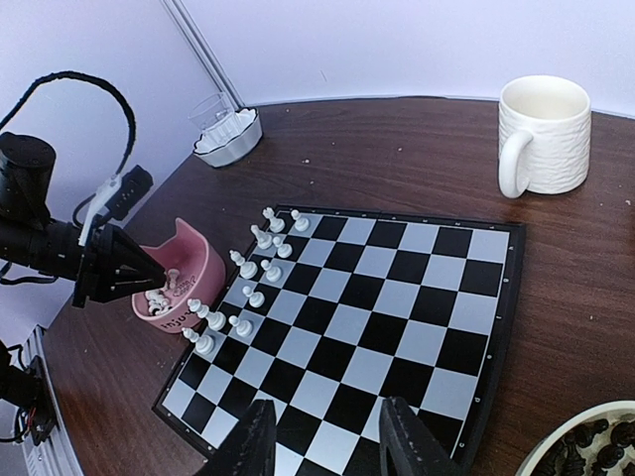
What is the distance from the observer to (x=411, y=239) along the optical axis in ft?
0.976

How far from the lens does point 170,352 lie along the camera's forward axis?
34.4 centimetres

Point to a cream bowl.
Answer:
[556, 446]

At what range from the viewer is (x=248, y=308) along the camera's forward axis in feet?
1.049

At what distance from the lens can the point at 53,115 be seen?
19.21 inches

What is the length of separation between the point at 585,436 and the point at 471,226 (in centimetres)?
19.6

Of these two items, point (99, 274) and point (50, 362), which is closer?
point (99, 274)

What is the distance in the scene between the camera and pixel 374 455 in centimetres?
19.0

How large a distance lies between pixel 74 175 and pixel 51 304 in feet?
0.943

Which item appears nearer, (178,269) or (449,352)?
(449,352)

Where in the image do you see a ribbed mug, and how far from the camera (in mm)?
[545,134], 236 mm

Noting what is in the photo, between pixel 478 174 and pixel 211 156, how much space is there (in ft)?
1.416

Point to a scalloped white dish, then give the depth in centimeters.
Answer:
[230,134], 59.3 centimeters

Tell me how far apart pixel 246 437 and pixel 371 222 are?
0.903 feet

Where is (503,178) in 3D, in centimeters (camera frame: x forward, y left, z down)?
(26.0, -15.6, -5.0)

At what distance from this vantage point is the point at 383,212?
0.355m

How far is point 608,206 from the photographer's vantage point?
0.241 metres

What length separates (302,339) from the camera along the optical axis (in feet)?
0.899

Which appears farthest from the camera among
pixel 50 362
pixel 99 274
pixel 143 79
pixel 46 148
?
pixel 143 79

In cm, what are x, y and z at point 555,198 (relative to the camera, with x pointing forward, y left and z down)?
(27.5, -22.8, -3.6)
